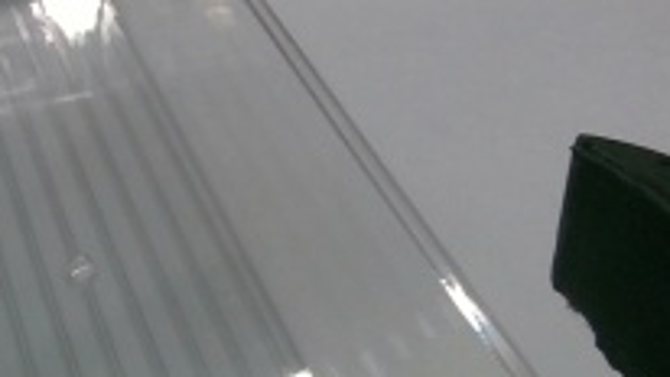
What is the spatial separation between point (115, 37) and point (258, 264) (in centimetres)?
10.3

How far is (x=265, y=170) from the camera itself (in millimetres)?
229

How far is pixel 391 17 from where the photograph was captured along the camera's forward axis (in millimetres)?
293

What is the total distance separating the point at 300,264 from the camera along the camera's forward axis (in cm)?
21.2

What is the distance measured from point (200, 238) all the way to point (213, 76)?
6.8cm

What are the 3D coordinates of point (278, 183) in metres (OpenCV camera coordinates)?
(-0.019, -0.002, 0.228)

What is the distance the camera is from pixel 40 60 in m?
0.23

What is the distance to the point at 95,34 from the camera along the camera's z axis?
0.804 ft

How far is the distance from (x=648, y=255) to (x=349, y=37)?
0.21m

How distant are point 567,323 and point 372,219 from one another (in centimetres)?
10.4

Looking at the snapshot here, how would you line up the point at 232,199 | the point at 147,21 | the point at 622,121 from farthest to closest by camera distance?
1. the point at 622,121
2. the point at 147,21
3. the point at 232,199

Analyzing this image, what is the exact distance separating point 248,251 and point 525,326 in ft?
0.27

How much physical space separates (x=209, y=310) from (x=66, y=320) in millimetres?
39

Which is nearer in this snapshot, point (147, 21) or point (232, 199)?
point (232, 199)

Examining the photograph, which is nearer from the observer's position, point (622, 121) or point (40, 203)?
point (40, 203)

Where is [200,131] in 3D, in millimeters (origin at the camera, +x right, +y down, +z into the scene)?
(-45, -19, 232)

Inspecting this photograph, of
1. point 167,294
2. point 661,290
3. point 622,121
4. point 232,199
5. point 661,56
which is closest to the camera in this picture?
point 661,290

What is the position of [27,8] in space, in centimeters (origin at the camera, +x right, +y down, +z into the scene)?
(-11.4, -6.7, 24.3)

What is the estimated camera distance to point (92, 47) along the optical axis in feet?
0.79

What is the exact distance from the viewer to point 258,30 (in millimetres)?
162

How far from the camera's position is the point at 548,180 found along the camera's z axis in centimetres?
25.9

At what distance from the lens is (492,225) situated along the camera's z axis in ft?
0.79

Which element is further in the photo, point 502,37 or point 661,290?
point 502,37
